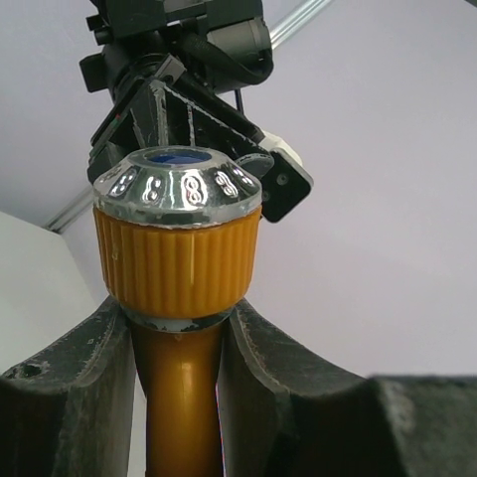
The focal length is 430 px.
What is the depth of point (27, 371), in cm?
7.4
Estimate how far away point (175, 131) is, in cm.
22.3
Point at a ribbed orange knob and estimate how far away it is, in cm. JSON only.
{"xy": [177, 270], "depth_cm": 9.3}
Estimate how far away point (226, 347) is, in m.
0.106
